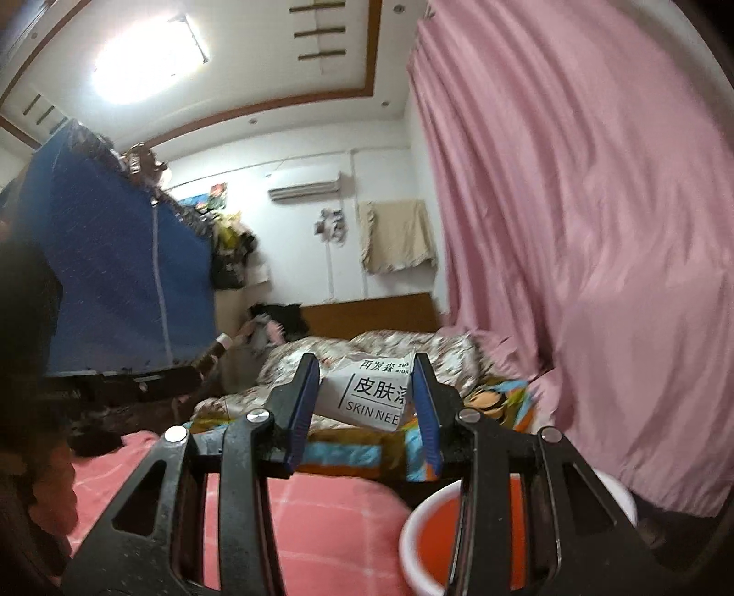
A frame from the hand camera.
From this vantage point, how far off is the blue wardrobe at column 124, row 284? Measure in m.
0.97
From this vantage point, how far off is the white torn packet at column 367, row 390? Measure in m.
0.11
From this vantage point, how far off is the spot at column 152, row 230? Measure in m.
1.25
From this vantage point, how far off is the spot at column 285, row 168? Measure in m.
3.02
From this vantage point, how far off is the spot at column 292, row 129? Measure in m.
3.11
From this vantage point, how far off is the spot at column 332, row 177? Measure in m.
2.84
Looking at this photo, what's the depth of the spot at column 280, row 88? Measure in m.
2.50
